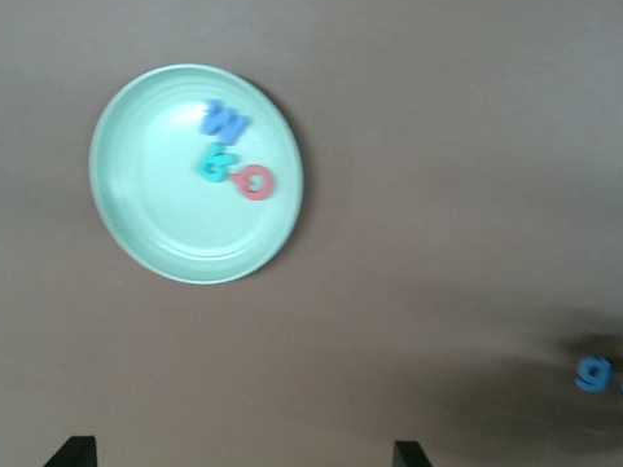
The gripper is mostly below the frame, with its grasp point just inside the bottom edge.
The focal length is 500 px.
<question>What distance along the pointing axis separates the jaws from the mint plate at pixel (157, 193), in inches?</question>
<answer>13.3</answer>
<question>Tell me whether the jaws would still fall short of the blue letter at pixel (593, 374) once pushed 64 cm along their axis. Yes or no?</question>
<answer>No.</answer>
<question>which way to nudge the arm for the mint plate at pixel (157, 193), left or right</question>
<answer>left</answer>
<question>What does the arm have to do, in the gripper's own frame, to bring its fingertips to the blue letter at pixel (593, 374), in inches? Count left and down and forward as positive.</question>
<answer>[-12.1, 2.2, 11.8]</answer>
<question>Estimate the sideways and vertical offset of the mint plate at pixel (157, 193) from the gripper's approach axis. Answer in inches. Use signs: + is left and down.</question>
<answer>[4.2, -4.5]</answer>
